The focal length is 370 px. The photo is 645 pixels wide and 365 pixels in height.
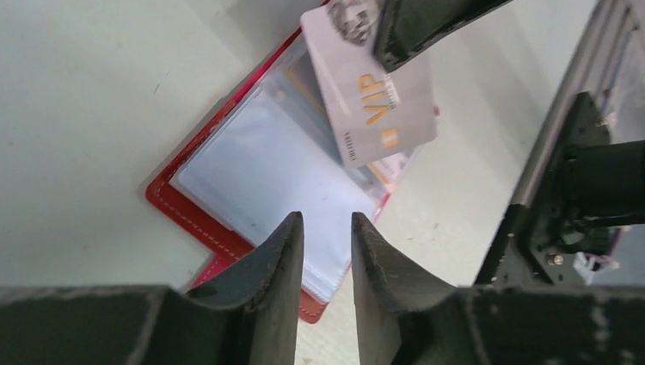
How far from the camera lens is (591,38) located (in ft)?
1.31

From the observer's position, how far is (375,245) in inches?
4.13

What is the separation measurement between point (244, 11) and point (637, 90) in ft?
1.70

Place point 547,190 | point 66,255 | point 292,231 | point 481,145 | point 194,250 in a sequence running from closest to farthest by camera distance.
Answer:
point 292,231 < point 66,255 < point 194,250 < point 481,145 < point 547,190

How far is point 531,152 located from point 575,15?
190 mm

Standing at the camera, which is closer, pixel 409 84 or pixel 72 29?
pixel 72 29

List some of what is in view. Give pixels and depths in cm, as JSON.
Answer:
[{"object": "pale card", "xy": [372, 97], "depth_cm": 17.7}]

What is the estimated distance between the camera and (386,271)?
86 millimetres

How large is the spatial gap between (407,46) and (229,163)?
0.306 ft

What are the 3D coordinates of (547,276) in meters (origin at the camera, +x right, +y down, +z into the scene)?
(0.185, 0.077, 0.298)

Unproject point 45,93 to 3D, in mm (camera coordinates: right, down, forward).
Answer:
(-104, -33, 139)

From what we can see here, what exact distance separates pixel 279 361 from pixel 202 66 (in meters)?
0.14

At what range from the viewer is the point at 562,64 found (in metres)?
0.36

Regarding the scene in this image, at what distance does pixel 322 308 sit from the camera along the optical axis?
19.0cm

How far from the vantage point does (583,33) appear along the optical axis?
40.4 centimetres

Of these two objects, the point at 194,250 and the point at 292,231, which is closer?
the point at 292,231

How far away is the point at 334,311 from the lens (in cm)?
19.9

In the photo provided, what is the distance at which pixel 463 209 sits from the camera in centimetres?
26.2
